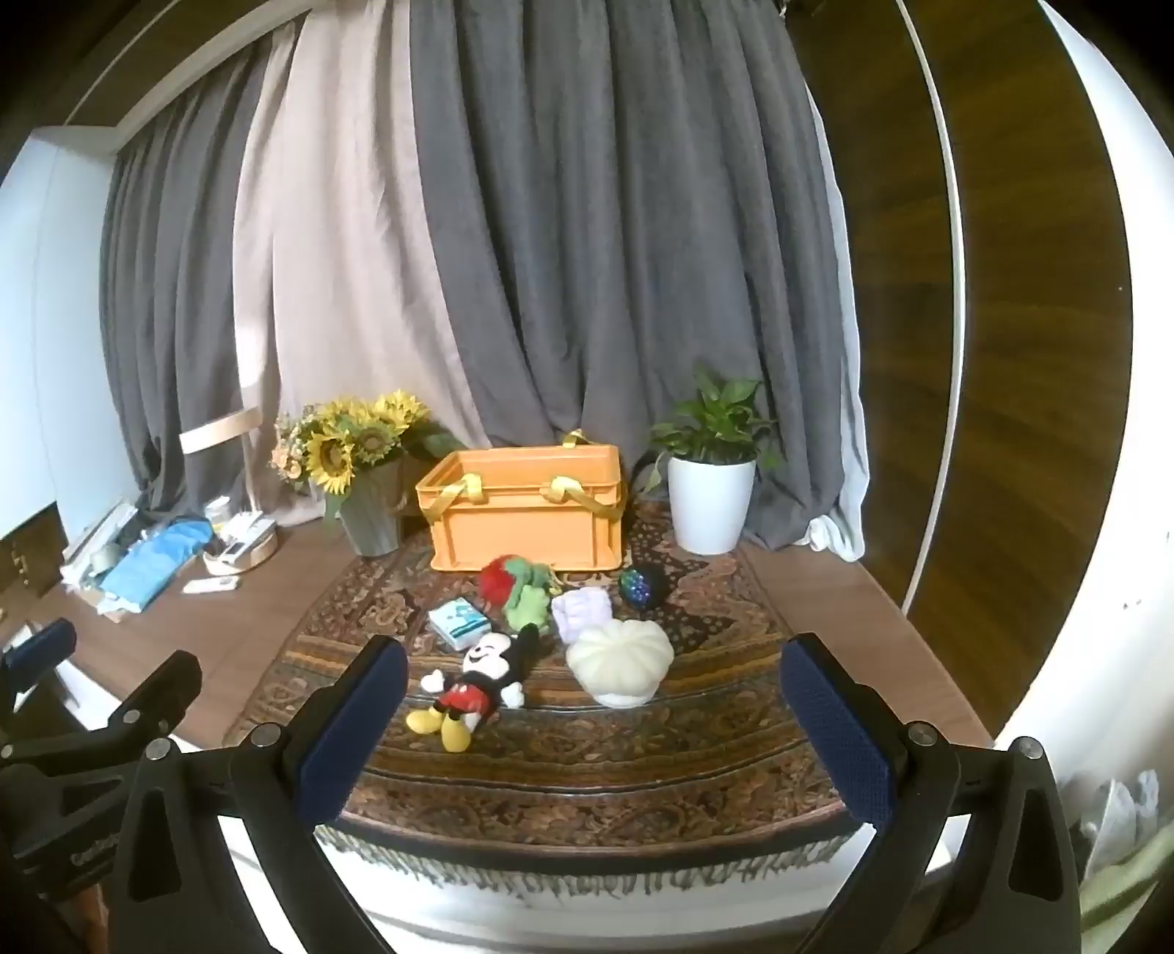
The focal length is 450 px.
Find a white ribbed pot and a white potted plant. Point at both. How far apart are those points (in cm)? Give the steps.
White ribbed pot: pixel (706, 494), depth ≈ 64.3 cm
White potted plant: pixel (715, 435), depth ≈ 61.5 cm
Gap in the image plane ≈ 8.3 cm
Depth gap = 64.3 - 61.5 = 2.8 cm
Straight-line distance = √(gap in the image plane² + depth gap²) = √(8.3² + 2.8²) = 8.8 cm
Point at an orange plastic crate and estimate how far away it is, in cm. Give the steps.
Position in the image: (544, 505)
Opposite edges: (425, 514), (623, 506)
Size in the image = √((623 - 425)² + (514 - 506)²) = 198 px
Real size ≈ 27.9 cm
Distance from the camera = focal length × real size / size in the image = 450 × 27.9 / 198 = 63.4 cm
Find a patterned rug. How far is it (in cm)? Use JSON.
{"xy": [706, 773], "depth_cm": 33.4}
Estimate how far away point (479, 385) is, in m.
0.814
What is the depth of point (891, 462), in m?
0.547
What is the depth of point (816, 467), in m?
0.637
